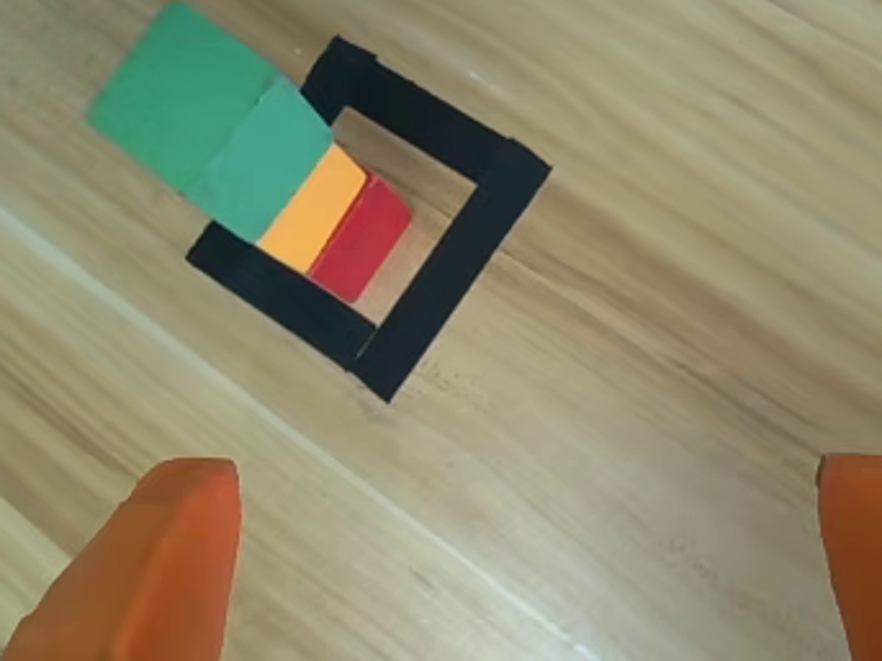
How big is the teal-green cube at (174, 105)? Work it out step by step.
Physical size ≈ 3.9 cm
Opposite edges: (135, 159), (226, 34)
Apparent size = √((226 - 135)² + (159 - 34)²) = 155 px
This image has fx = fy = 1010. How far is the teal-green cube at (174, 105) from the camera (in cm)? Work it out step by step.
Distance from the camera = focal length × physical size / apparent size = 1010 × 3.9 / 155 = 25.4 cm
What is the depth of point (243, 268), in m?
0.381
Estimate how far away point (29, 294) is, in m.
0.400
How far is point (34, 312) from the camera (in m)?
0.399
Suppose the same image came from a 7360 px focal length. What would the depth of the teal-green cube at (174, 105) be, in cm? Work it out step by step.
Distance from the camera = focal length × physical size / apparent size = 7360 × 3.9 / 155 = 185.2 cm
